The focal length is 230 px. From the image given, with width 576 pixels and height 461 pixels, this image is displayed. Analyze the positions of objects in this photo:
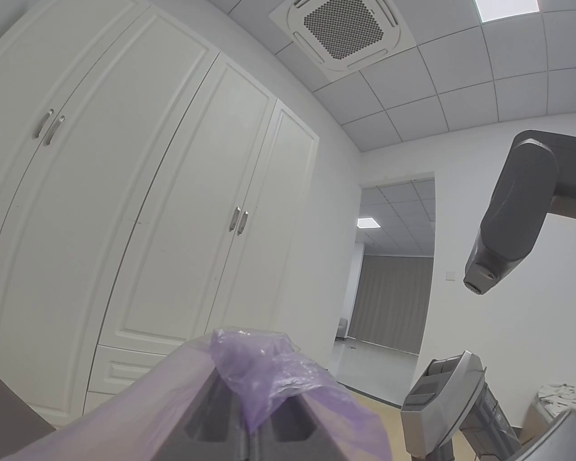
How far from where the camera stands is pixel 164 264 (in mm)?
749

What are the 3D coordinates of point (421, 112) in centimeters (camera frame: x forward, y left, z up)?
(225.4, -149.3, 126.4)

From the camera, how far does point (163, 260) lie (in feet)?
2.44

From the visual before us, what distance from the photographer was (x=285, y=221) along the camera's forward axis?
121.0 cm

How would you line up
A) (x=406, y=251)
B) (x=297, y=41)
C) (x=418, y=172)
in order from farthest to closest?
(x=406, y=251)
(x=418, y=172)
(x=297, y=41)

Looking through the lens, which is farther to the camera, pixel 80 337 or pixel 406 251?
pixel 406 251

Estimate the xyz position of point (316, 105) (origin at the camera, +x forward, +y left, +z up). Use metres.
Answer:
(2.448, -0.348, 1.391)

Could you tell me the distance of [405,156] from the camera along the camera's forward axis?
2.71 meters

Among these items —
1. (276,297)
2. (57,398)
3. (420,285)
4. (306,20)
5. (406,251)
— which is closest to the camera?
(57,398)

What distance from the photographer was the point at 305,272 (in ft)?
7.20

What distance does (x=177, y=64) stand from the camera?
77.2 cm

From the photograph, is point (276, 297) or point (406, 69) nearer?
point (276, 297)

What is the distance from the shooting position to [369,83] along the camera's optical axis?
2.10 metres

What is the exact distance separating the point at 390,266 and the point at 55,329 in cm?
658.0

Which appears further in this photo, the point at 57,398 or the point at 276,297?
the point at 276,297

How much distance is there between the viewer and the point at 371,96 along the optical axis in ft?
7.38

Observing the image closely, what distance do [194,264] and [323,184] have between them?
1.88 metres

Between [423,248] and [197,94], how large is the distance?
6699 mm

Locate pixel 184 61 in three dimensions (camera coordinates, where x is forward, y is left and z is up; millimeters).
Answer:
(793, 415, 733)

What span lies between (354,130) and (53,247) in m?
3.10

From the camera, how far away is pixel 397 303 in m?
5.64

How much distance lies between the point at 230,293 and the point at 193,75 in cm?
95.5

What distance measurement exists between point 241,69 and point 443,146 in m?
2.46
